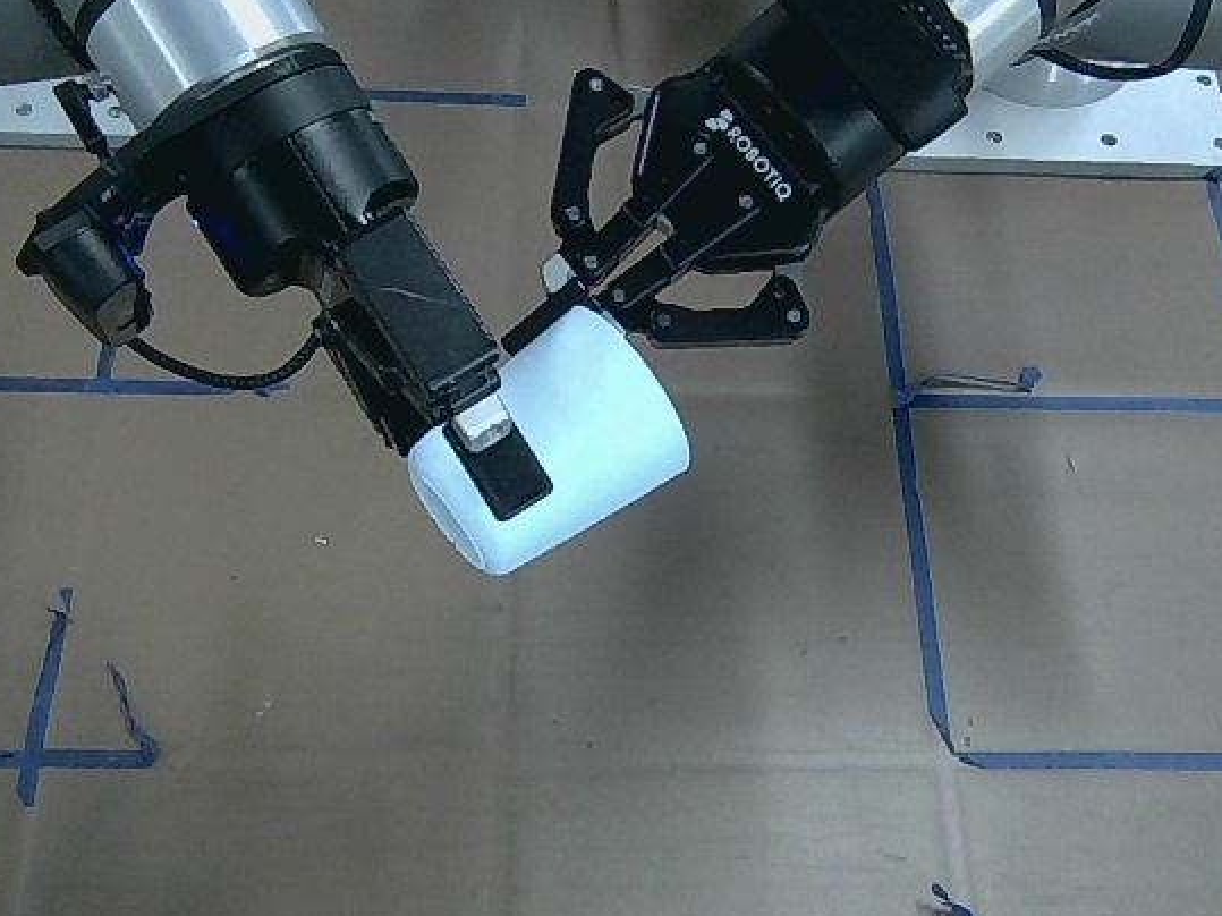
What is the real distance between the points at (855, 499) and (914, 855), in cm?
22.1
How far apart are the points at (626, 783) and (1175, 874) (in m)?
0.295
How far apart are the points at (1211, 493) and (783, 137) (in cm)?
49.8
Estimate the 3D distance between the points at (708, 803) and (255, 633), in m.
0.271
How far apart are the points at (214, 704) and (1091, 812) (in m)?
0.481
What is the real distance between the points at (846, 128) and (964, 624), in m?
0.414
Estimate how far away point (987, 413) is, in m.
0.982
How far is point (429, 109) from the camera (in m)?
1.089
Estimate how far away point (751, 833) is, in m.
0.838
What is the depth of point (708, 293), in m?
1.021
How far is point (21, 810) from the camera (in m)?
0.828
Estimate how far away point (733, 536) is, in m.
0.929
